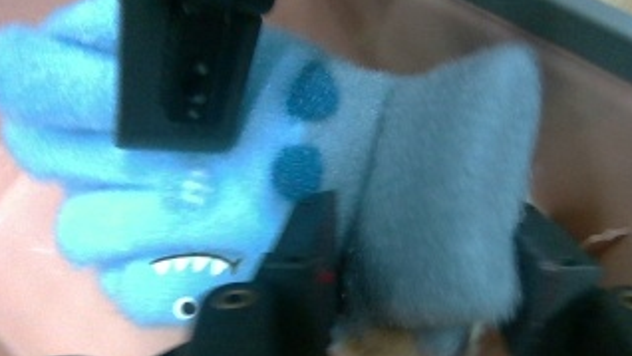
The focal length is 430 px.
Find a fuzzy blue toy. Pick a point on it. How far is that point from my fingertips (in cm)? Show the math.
Where the fingertips would meet: pixel (408, 243), depth ≈ 11.4 cm
Fuzzy blue toy: pixel (416, 142), depth ≈ 8.8 cm
Forward = object depth - fingertip depth = 8.8 - 11.4 = -2.6 cm
Right of the fingertips ≈ -0.1 cm
Down from the fingertips ≈ -2.2 cm
Straight-line distance = sqrt(forward^2 + right^2 + down^2) = sqrt((-2.6)^2 + (-0.1)^2 + (-2.2)^2) = 3.4 cm
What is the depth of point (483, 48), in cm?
11.0
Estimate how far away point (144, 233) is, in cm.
9.5
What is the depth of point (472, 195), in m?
0.078
